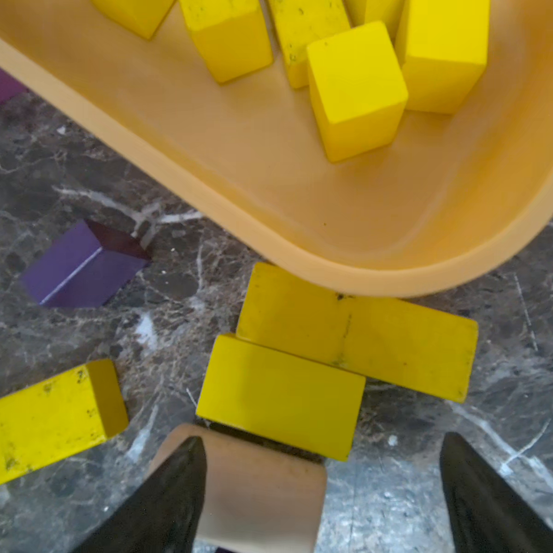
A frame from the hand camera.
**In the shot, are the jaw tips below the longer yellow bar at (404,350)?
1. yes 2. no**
1.

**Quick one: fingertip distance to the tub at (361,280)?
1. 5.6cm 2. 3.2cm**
1.

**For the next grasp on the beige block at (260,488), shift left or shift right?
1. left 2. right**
1.

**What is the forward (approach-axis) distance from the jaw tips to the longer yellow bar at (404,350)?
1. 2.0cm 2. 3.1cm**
2.

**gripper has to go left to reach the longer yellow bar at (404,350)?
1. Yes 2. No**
2.

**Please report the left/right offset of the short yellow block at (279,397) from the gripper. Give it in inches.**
0.7in to the left

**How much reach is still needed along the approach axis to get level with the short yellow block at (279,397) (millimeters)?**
23mm

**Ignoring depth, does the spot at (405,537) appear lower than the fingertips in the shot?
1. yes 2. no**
1.

